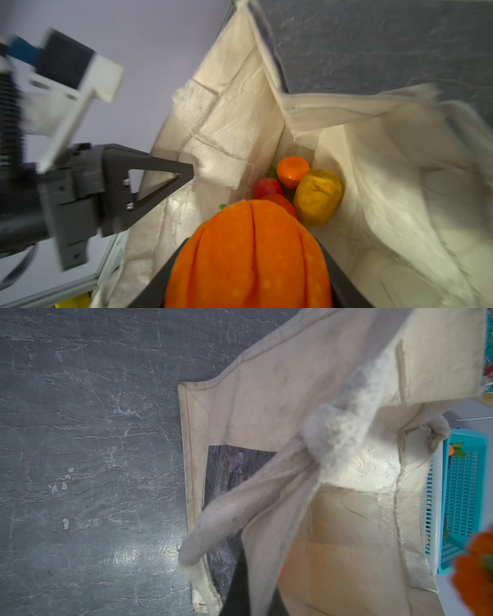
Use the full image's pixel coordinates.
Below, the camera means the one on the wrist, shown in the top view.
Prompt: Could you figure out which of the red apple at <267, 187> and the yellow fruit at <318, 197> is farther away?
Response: the red apple

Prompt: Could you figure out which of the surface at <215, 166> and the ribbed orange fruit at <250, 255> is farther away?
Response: the surface at <215, 166>

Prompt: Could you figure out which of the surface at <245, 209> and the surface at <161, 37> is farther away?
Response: the surface at <161, 37>

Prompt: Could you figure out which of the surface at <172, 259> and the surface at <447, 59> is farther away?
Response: the surface at <447, 59>

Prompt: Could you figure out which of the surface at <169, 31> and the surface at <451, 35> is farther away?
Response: the surface at <169, 31>

